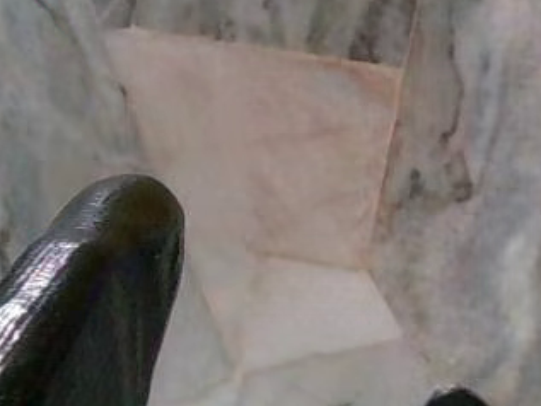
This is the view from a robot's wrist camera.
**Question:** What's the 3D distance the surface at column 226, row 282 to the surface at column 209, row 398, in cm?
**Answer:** 12 cm.

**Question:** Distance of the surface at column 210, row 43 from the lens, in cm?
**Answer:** 73 cm.

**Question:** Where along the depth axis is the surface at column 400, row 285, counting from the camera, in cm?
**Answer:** 66 cm.

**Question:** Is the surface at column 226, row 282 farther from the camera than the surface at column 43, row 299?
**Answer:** Yes.

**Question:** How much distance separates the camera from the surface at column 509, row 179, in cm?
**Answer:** 63 cm.

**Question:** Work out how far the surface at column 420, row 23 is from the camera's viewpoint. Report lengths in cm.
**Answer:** 66 cm.

